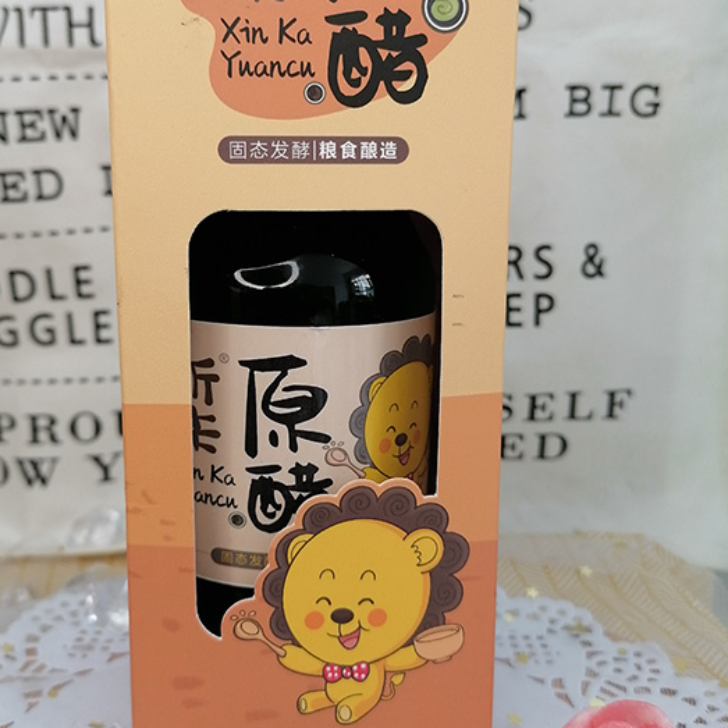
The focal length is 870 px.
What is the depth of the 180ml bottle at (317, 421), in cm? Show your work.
Edges: (219, 213), (219, 635)
Real span ≈ 9.4 cm
Span in pixels = 635 − 213 = 422 px
Distance = focal length × real span ÷ span in pixels = 870 × 9.4 ÷ 422 = 19.4 cm
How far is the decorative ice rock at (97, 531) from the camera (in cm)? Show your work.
Edges: (64, 540), (123, 540)
Real span ≈ 2.1 cm
Span in pixels = 123 − 64 = 59 px
Distance = focal length × real span ÷ span in pixels = 870 × 2.1 ÷ 59 = 31.0 cm
